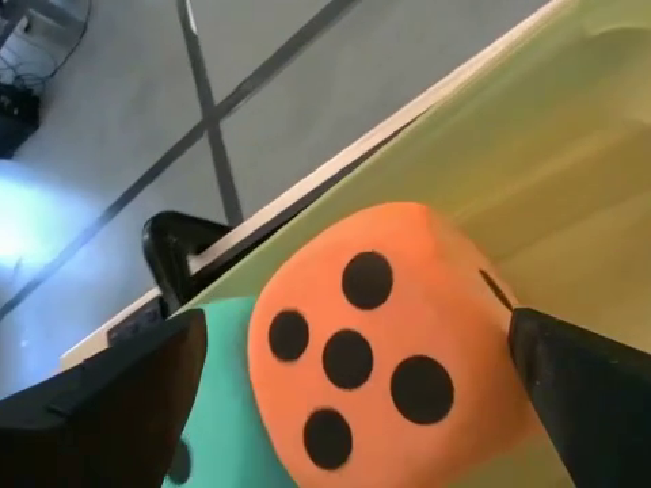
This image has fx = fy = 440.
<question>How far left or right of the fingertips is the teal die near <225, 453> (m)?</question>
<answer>Left: 0.041 metres</answer>
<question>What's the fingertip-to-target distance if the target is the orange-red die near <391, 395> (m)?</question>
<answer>0.021 metres</answer>
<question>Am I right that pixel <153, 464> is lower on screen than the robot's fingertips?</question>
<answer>Yes</answer>
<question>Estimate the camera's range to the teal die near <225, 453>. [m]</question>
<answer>0.143 metres</answer>
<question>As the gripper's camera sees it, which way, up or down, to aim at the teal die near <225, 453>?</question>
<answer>Down</answer>
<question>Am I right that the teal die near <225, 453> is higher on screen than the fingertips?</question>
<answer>No</answer>
